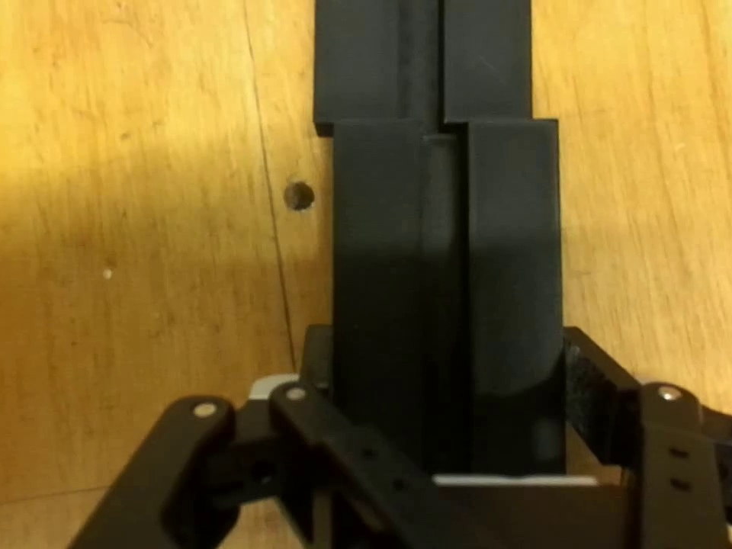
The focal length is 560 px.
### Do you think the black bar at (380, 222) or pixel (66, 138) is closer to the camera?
The black bar at (380, 222)

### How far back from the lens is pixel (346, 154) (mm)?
148 mm

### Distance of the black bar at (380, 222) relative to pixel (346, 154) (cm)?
2.0 cm

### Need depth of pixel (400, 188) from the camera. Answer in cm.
14.8 cm

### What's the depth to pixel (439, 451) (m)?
0.153 m

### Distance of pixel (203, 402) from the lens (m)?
0.112 m

